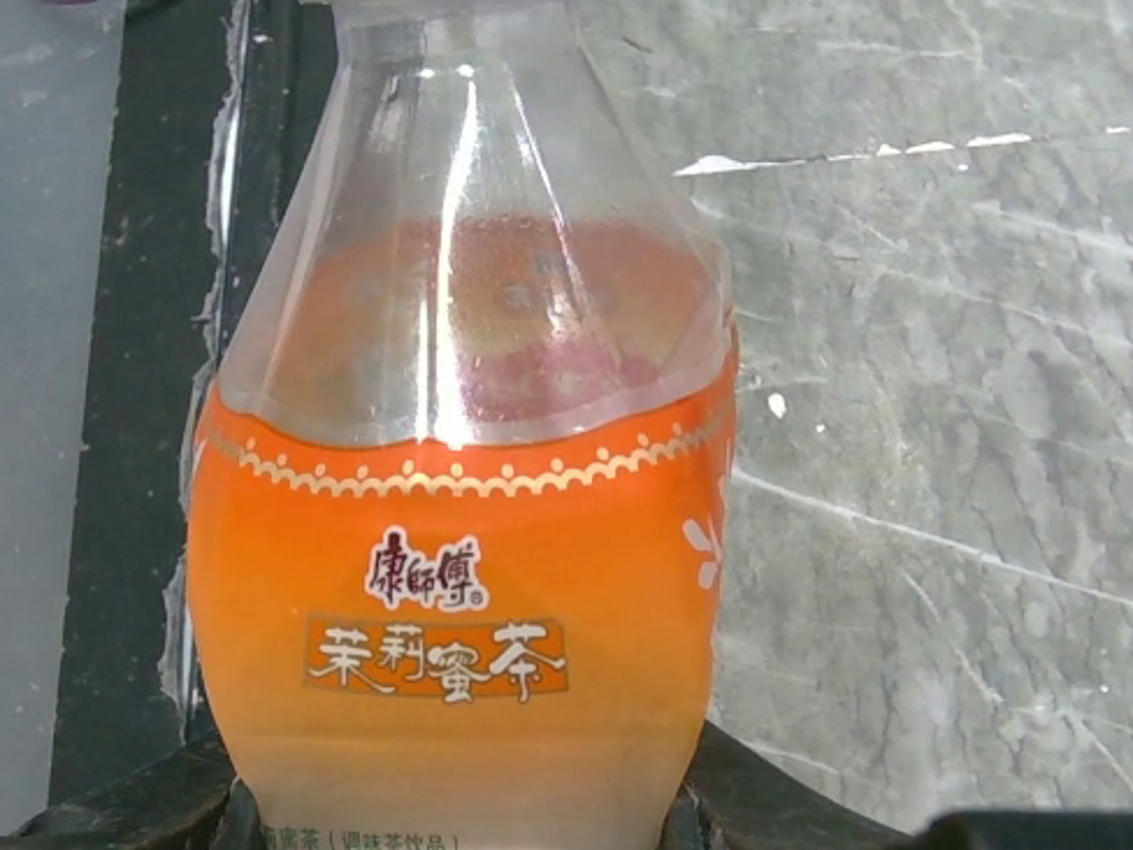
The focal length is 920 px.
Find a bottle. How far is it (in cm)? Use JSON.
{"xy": [470, 419], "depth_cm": 8.0}
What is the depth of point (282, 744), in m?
0.08
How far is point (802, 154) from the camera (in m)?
0.30
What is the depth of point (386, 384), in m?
0.08
